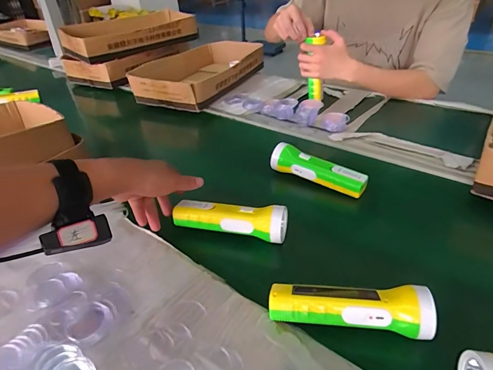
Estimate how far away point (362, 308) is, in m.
0.346
